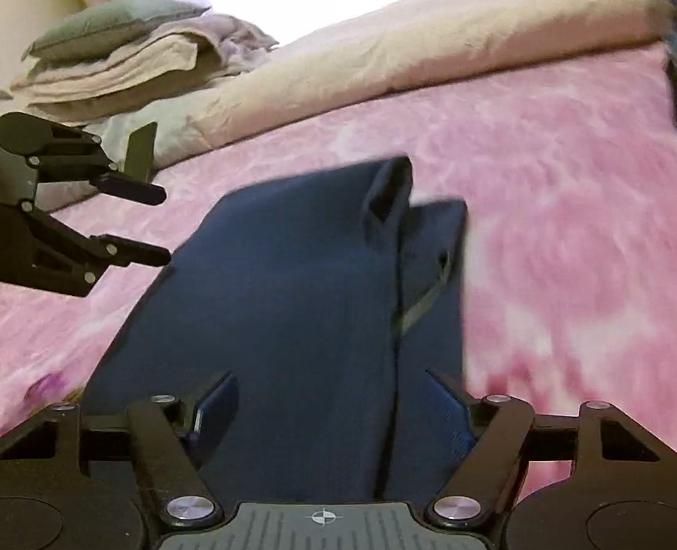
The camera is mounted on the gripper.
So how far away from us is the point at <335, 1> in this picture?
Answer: 153.2 centimeters.
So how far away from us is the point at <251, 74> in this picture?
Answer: 78.2 centimeters.
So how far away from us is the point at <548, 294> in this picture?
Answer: 23.8 centimeters.
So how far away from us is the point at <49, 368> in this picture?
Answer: 37.1 centimeters.
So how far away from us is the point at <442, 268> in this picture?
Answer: 28.1 centimeters.
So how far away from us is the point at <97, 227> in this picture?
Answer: 69.5 centimeters.
